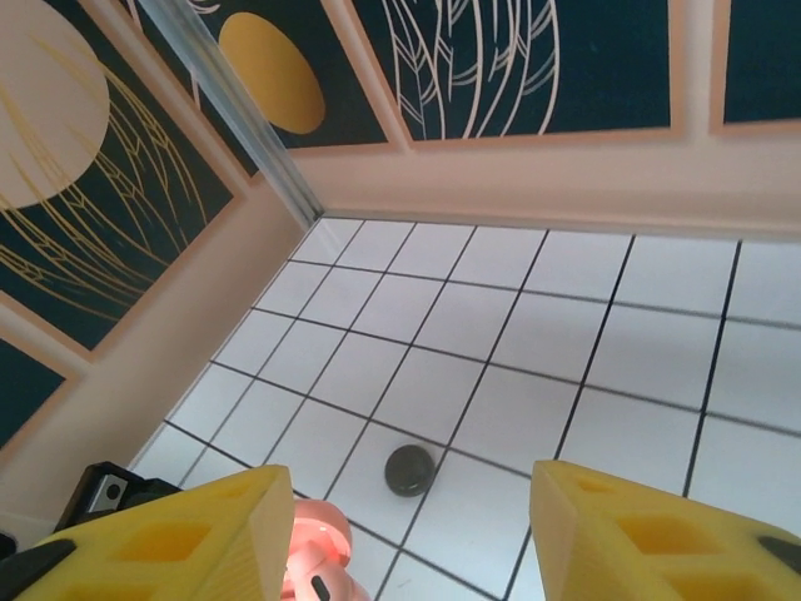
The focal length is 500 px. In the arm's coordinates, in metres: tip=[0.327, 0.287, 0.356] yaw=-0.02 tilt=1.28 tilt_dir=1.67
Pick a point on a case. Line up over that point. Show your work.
Case: pixel (314, 564)
Going straight down, the gripper lands: below the image
Offset right in the image ≈ -0.050 m
Offset up in the image ≈ 0.007 m
Image right, in the arm's axes = (cos(yaw), sin(yaw)) = (cos(-0.02), sin(-0.02)) = (1.000, -0.020)
Image up, in the arm's axes = (-sin(yaw), cos(yaw)) = (0.020, 1.000)
Move = offset right × image right + offset up × image up = -0.050 × (1.000, -0.020) + 0.007 × (0.020, 1.000) = (-0.050, 0.008) m
New position = tip + move = (0.327, 0.287) + (-0.050, 0.008) = (0.277, 0.295) m
Distance to move = √((-0.050)² + 0.008²) = 0.051 m
Lined up to begin with (within 0.02 m)? 0.051 ≥ 0.02, so no
